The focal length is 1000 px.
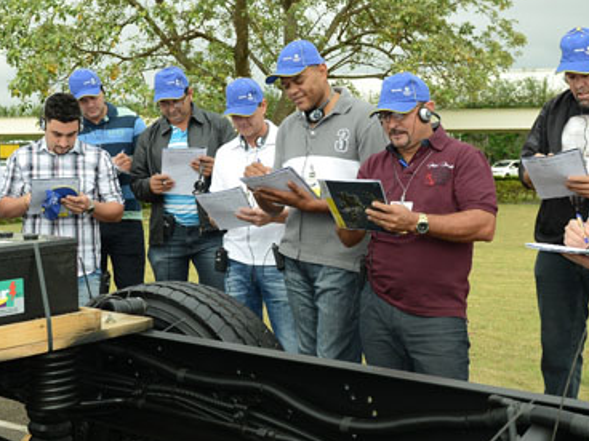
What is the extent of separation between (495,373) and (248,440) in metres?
5.26

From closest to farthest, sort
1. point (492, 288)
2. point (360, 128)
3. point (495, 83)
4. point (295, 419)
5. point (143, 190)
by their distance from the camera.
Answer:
point (295, 419)
point (360, 128)
point (143, 190)
point (492, 288)
point (495, 83)

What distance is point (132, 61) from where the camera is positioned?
19.8m

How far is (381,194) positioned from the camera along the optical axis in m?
4.59

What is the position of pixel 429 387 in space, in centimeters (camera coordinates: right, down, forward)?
(34, 42, 251)

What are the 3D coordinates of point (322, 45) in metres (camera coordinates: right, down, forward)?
(0.62, -3.92, 22.21)

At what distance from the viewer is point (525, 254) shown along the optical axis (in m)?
18.0

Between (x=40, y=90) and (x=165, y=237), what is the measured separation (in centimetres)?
1262

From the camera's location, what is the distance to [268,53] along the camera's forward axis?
2136cm

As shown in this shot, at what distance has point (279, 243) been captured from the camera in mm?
5631

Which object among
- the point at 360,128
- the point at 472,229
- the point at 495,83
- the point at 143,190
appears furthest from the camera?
the point at 495,83

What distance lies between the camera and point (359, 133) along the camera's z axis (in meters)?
5.61

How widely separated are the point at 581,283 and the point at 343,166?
141 cm

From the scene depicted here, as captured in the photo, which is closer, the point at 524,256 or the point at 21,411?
the point at 21,411

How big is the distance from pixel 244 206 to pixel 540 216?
1651 mm

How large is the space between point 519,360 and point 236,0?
1389 cm

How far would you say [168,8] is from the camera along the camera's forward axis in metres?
20.0

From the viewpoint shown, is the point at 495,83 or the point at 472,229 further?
the point at 495,83

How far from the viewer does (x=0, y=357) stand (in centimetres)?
273

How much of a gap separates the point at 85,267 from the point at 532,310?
6.21 metres

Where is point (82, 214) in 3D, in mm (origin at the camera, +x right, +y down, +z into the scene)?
(-1352, -37, 6297)

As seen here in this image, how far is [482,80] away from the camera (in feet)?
70.5

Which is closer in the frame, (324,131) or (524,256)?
(324,131)
